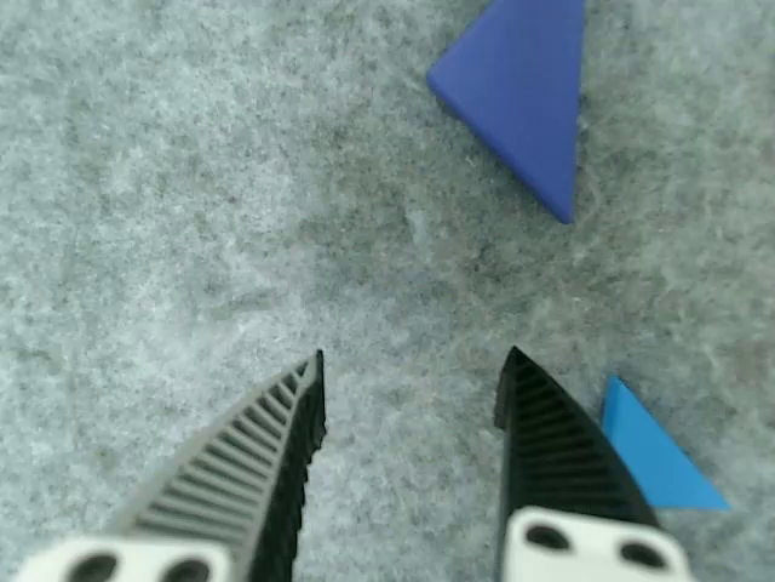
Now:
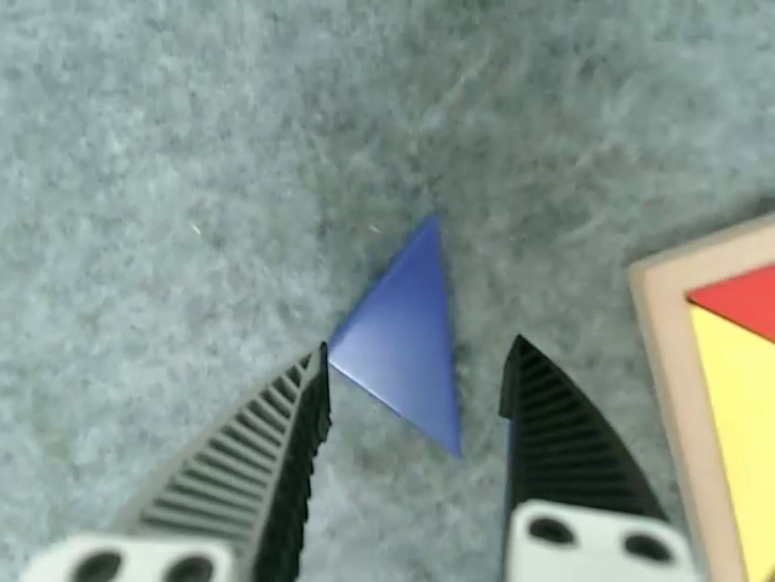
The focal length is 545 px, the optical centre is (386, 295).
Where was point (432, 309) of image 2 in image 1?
[563, 22]
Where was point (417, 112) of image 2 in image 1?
out of view
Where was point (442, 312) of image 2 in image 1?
[574, 27]
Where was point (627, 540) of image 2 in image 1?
on the gripper
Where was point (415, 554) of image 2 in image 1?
[491, 359]
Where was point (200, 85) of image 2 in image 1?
out of view
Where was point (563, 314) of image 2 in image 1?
[703, 68]
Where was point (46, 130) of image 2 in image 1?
out of view
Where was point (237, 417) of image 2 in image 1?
on the gripper
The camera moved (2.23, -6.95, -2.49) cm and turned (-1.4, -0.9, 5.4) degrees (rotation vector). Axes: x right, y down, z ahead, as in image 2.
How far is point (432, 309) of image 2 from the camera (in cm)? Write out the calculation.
Same point in image 1: (563, 22)
Lens distortion: small
Corrected for the turn = (563, 22) rotated by (1.4, 0.9, -5.4) degrees = (547, -12)
Shift in y = -12 − 309 = -321 px
Pixels from centre = -12 − 295 = -307 px
Depth = (focal length × move down − pixels from centre × move ahead) / shift = (545 × (-6.95) − (-307) × (-2.49)) / (-321) = (-3787.75 − 764.43) / (-321) = -4552.18 / (-321) = 14.2 cm
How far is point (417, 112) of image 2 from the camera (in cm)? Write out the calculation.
Same point in image 1: out of view, so can't triangulate
Depth by eye ≈ 14.1 cm
